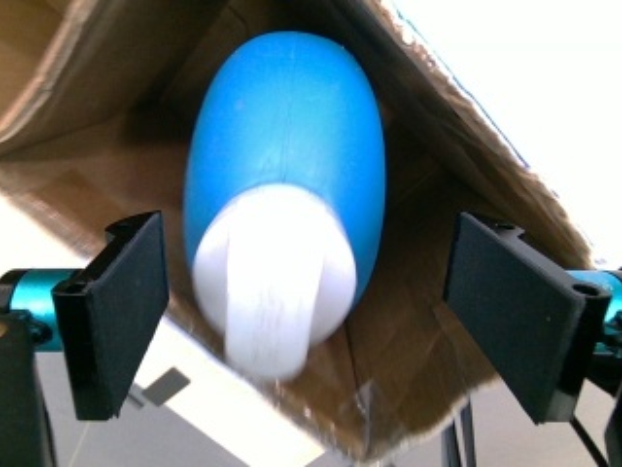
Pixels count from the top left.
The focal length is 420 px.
point 508,267 vs point 498,57 farther: Point 498,57
spatial distance point 498,57 to point 203,26: 17 centimetres
lens-to-point 568,150 distance: 28 centimetres
point 595,203 depth: 29 centimetres
